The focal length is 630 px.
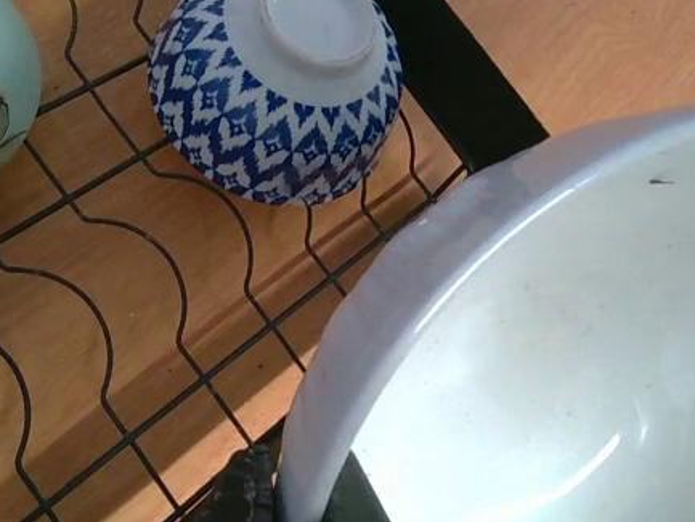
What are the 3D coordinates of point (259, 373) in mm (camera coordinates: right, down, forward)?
(-39, 49, 272)

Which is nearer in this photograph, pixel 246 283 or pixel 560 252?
pixel 560 252

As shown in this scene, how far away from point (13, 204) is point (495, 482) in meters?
0.216

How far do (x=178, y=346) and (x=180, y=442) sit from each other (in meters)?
0.039

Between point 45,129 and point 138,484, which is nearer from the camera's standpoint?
point 138,484

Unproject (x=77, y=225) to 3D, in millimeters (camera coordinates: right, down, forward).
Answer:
(-115, -15, 258)

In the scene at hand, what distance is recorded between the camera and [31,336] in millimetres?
239

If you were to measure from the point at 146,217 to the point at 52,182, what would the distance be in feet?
0.139

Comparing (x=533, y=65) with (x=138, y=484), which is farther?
(x=533, y=65)

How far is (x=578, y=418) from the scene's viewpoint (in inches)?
5.46

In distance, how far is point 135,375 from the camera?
25.1 centimetres

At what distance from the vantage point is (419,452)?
0.404 feet

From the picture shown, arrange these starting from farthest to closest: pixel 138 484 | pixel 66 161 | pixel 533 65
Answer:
pixel 533 65 → pixel 66 161 → pixel 138 484

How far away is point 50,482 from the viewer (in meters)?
0.229

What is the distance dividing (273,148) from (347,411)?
18.6 centimetres

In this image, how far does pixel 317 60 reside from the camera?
0.777 ft

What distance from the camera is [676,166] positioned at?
0.105 metres

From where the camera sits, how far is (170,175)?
257 mm

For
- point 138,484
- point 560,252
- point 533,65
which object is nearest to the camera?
point 560,252

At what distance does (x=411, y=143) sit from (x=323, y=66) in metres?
0.104

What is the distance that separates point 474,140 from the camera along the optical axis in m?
0.312

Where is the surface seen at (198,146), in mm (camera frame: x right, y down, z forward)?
(-62, -47, 255)

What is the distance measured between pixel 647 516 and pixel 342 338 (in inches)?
3.97
